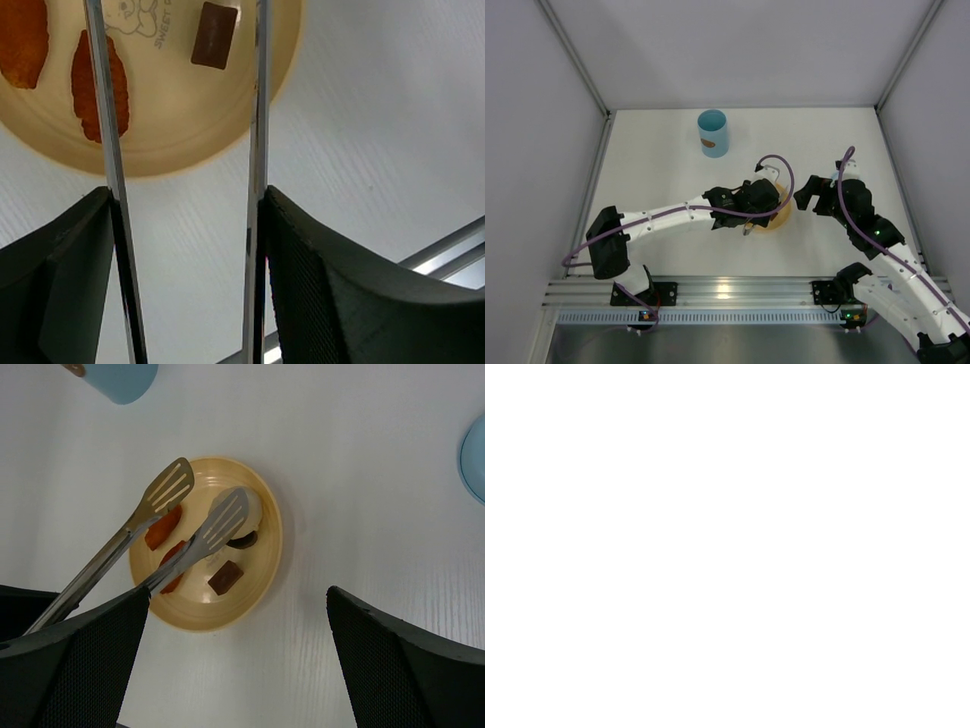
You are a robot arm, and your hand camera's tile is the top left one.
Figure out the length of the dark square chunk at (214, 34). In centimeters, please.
I make the dark square chunk at (214, 34) about 3.5 cm.
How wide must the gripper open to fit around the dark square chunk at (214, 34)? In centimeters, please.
Maybe 2.0 cm.
